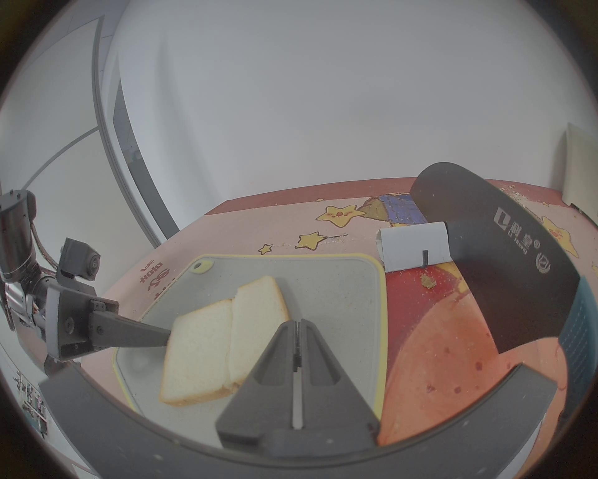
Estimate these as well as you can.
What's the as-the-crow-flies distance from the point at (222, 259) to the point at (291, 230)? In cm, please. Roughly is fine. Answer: 10 centimetres
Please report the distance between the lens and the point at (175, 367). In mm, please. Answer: 73 millimetres
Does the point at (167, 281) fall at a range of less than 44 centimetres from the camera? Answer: yes
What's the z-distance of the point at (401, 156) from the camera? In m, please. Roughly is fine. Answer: 0.27 metres
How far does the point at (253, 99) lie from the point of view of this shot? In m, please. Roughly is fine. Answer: 0.32 metres
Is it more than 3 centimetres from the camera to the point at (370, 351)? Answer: yes
